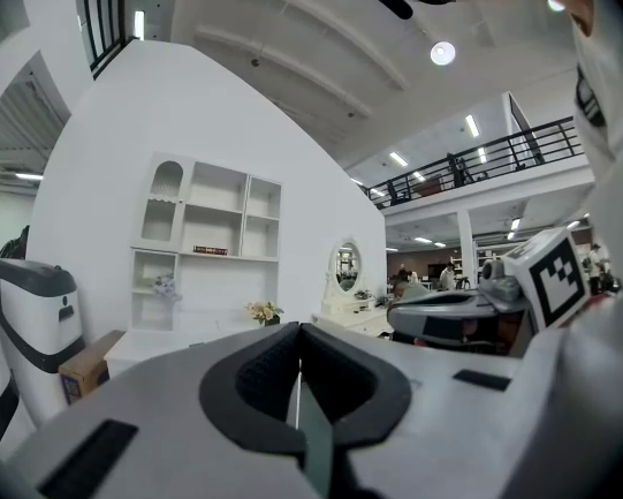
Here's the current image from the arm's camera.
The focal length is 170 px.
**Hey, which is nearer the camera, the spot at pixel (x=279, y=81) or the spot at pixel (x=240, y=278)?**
spot at pixel (x=240, y=278)

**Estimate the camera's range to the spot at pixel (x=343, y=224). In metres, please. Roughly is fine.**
2.1

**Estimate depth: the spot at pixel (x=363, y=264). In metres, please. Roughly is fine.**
2.3

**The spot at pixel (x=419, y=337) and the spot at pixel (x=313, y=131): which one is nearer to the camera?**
spot at pixel (x=419, y=337)

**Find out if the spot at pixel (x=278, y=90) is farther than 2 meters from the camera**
yes

